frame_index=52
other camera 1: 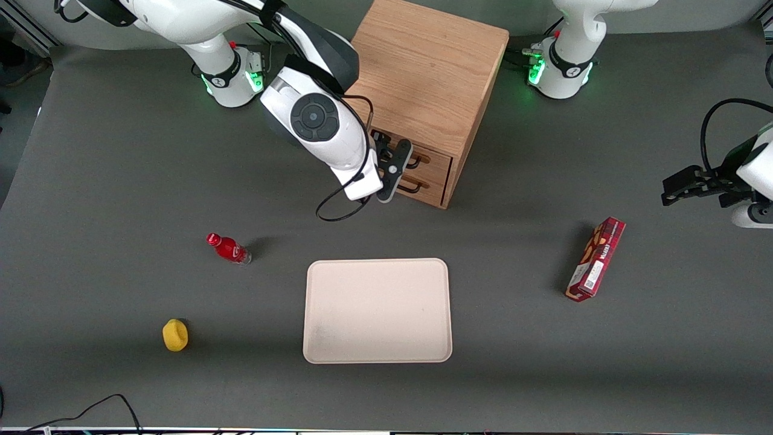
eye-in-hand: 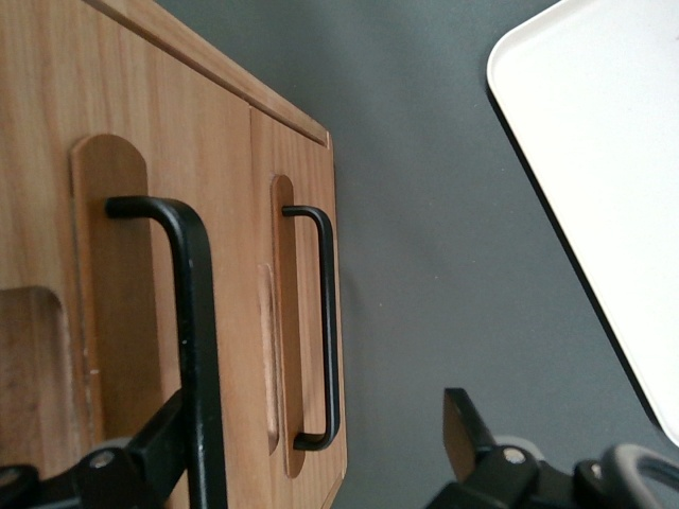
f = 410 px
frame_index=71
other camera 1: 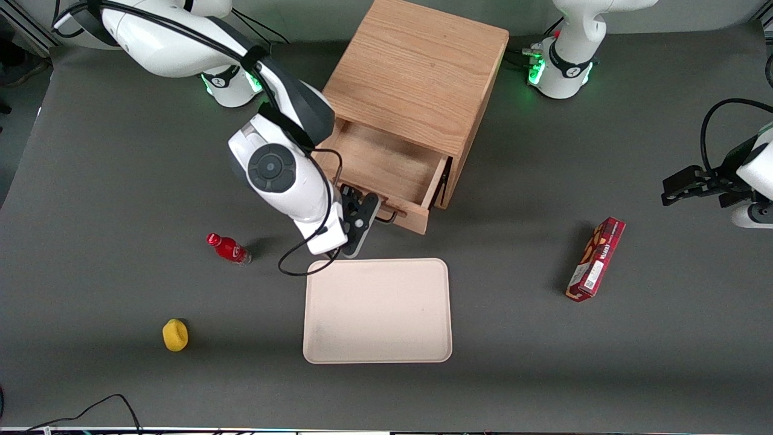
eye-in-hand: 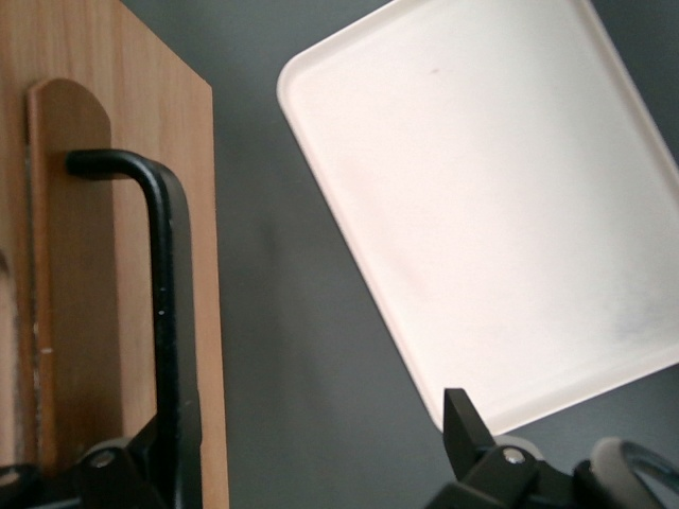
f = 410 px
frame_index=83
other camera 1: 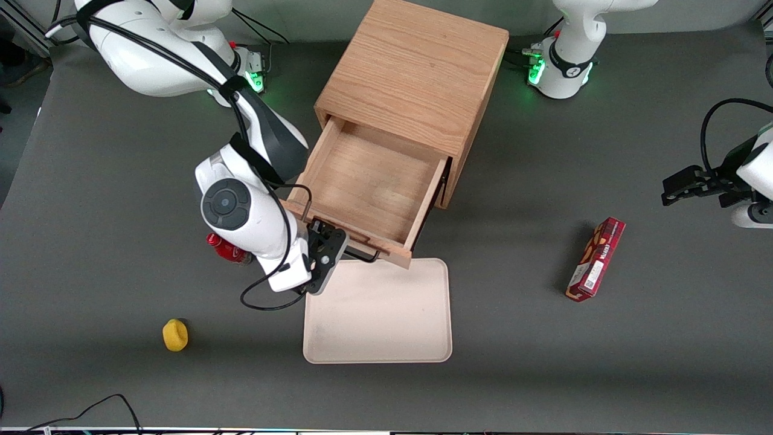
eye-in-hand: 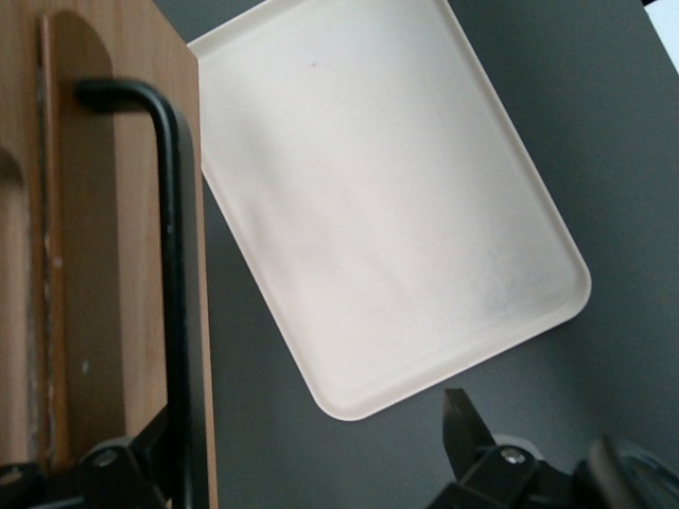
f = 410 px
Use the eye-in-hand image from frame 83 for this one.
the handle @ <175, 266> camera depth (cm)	11.7
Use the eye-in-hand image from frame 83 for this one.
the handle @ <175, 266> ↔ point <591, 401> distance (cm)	38.8
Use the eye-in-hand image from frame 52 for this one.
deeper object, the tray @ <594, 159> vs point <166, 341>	tray @ <594, 159>
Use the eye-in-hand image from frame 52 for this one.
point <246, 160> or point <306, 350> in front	point <246, 160>
